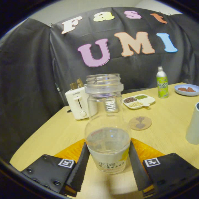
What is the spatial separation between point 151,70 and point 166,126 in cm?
66.1

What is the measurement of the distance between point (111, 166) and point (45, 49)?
1.057 metres

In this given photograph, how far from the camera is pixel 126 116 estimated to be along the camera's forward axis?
355mm

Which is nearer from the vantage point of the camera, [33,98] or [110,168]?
[110,168]

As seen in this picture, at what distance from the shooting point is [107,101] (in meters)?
0.088

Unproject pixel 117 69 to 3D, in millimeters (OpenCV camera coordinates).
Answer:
(151, -302, 740)

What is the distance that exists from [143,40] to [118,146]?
3.065 feet

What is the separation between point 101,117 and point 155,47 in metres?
0.920

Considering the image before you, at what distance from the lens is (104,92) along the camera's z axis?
84mm

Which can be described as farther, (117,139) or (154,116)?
(154,116)

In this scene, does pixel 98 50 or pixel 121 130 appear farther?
pixel 98 50

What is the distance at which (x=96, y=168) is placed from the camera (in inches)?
6.19

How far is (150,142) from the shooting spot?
0.188 metres

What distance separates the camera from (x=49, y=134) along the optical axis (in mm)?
376

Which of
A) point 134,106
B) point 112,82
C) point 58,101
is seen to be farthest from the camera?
point 58,101

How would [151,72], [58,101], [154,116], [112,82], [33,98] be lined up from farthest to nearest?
[58,101]
[151,72]
[33,98]
[154,116]
[112,82]

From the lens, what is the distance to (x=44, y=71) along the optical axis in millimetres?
666

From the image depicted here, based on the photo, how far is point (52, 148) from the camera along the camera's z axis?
0.270m

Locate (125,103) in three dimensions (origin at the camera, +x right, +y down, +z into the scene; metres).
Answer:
(0.136, 0.022, 0.471)

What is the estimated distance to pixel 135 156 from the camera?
0.256 ft

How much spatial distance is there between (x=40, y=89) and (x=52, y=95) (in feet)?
0.464

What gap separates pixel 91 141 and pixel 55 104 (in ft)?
2.481

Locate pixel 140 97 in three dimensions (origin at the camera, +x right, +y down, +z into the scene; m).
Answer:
(0.231, -0.013, 0.482)
